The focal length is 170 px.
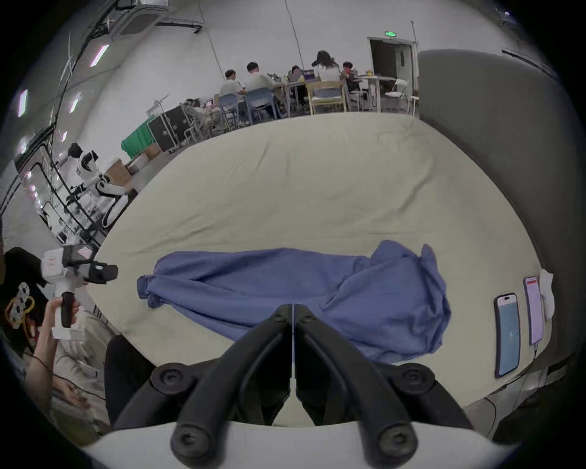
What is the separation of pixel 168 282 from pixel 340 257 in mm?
363

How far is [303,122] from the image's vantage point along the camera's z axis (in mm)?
945

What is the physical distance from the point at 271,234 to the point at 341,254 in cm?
15.7

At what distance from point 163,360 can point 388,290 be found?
1.454ft

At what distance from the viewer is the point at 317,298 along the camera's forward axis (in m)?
0.255

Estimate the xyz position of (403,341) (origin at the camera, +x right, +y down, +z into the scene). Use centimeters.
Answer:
(15.1, 14.6, 17.7)

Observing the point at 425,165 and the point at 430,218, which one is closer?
the point at 430,218

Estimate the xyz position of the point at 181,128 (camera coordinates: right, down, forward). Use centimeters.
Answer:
(-339.0, -324.3, 392.3)

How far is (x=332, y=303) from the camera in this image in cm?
24.1

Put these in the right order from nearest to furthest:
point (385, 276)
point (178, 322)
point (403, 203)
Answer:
point (385, 276) → point (178, 322) → point (403, 203)

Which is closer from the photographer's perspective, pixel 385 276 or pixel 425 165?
pixel 385 276

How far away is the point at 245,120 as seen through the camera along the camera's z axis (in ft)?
9.847

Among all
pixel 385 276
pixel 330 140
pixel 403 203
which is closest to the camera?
pixel 385 276

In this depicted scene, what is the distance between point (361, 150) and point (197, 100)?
696.3cm

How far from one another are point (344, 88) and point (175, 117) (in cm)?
473.0

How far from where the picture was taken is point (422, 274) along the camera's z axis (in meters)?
0.225

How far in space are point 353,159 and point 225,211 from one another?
436 mm

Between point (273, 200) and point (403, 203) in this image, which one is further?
point (273, 200)

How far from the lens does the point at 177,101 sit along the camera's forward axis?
4337 mm

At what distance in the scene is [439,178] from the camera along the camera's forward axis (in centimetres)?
39.0

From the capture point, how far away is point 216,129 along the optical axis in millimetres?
3455

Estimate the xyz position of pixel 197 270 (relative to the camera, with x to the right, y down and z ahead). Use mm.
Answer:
(-196, 75, 320)

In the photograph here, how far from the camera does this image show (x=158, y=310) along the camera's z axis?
30.6 centimetres
